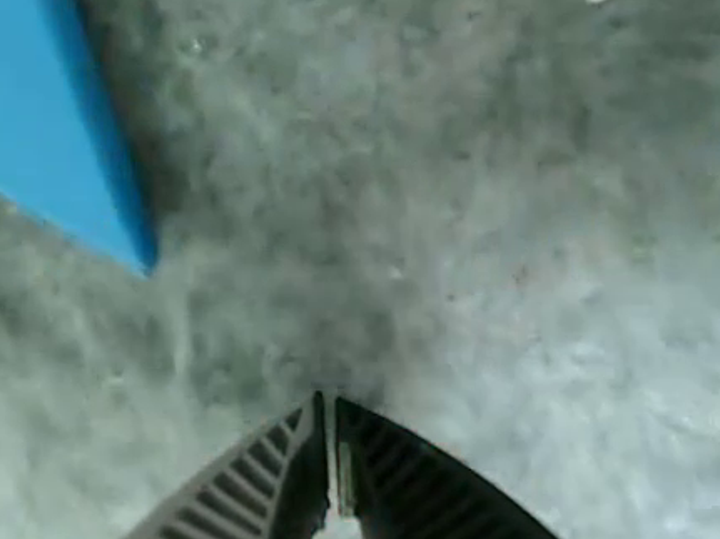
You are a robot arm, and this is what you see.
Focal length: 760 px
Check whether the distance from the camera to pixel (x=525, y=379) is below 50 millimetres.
No.
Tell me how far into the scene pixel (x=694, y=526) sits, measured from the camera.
121 millimetres from the camera.
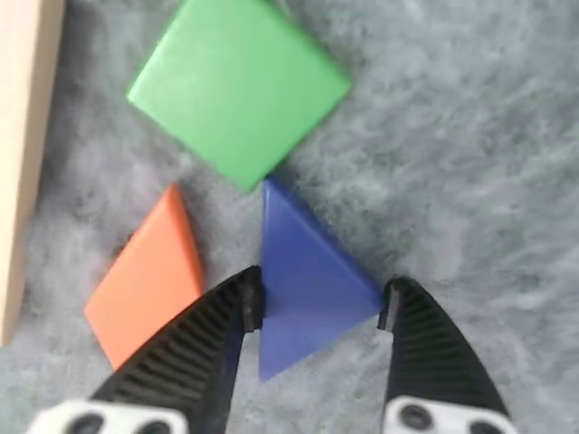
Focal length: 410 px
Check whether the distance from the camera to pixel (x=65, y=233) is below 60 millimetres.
No.
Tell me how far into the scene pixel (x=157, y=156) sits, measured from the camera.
105 millimetres from the camera.
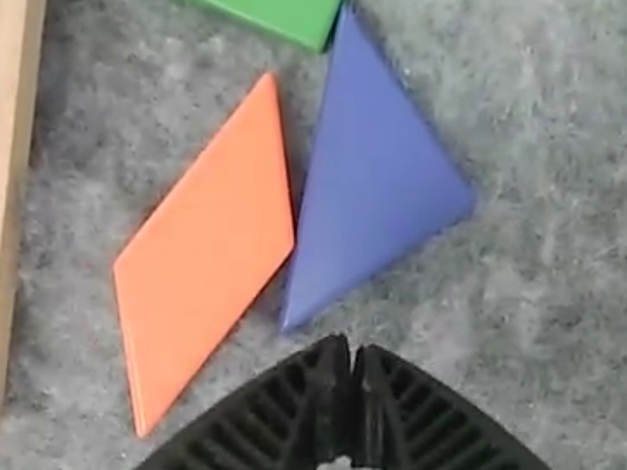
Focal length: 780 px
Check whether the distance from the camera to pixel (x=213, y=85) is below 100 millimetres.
No.
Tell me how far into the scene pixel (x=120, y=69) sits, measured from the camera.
164 millimetres from the camera.
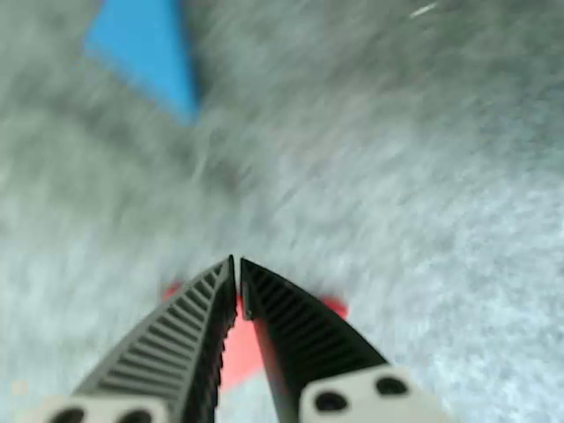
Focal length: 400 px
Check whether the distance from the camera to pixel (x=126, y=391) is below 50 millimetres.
No.
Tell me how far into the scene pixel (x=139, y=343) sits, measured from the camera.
87 millimetres from the camera.
